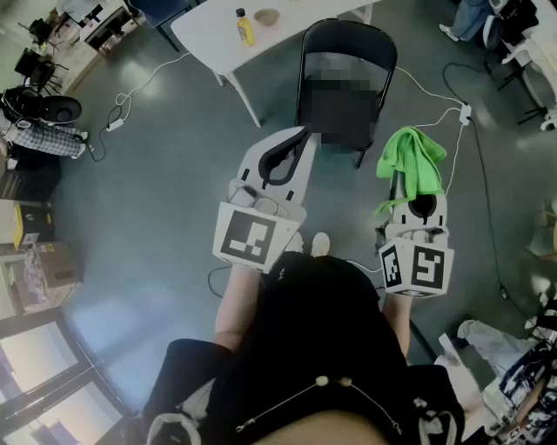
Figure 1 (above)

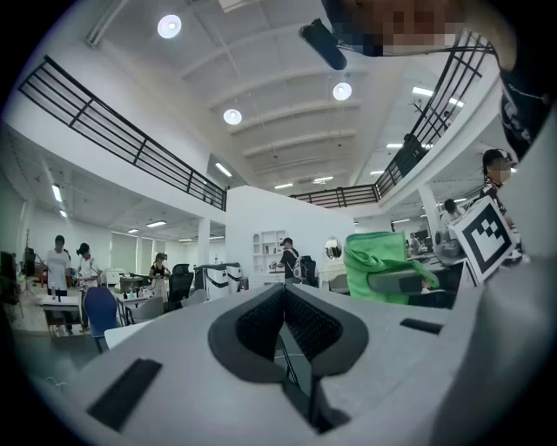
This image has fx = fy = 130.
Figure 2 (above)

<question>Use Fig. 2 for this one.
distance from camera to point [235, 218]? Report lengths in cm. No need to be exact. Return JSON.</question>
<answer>{"result_cm": 379}</answer>
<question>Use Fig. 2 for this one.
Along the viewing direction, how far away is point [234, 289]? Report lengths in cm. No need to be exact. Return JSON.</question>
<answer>{"result_cm": 284}</answer>
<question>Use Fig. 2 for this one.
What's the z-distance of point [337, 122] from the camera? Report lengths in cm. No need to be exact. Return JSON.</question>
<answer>{"result_cm": 426}</answer>
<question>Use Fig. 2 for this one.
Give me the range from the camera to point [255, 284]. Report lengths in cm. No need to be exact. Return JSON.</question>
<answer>{"result_cm": 277}</answer>
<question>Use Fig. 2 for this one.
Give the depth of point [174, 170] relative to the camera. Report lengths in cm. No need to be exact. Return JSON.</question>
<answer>{"result_cm": 246}</answer>
